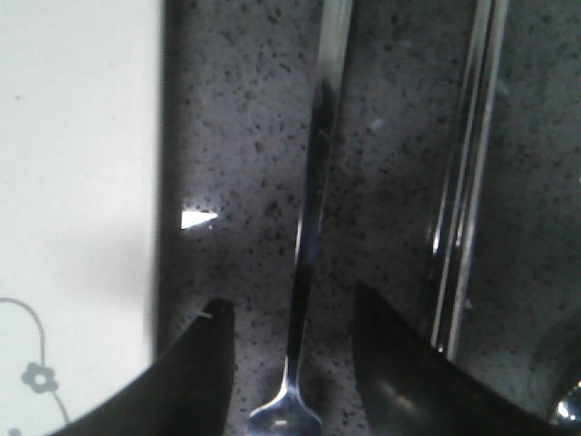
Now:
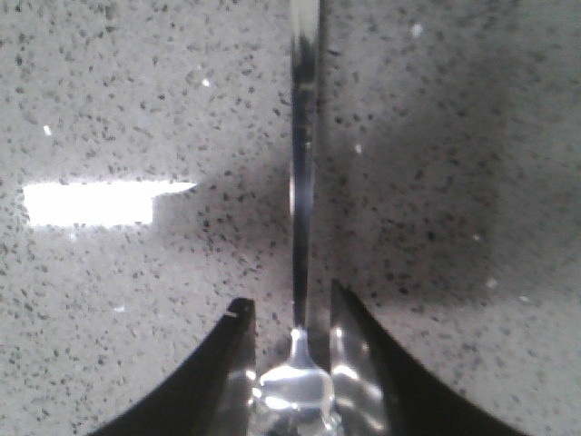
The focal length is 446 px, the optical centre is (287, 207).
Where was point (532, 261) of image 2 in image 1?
out of view
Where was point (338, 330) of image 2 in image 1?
on the gripper
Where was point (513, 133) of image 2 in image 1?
out of view
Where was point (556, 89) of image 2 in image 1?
out of view
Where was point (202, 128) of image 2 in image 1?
[564, 100]
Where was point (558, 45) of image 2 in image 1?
out of view
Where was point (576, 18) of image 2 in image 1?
out of view
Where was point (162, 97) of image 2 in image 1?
[531, 65]
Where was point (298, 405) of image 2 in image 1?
out of view
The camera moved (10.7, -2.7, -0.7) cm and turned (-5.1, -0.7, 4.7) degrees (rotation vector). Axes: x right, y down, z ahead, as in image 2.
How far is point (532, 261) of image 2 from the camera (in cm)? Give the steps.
Same point in image 1: out of view, so can't triangulate
Estimated depth ≈ 14.9 cm
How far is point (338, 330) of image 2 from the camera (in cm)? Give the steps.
Same point in image 1: it moves with the camera, so can't triangulate
Estimated depth ≈ 10.5 cm
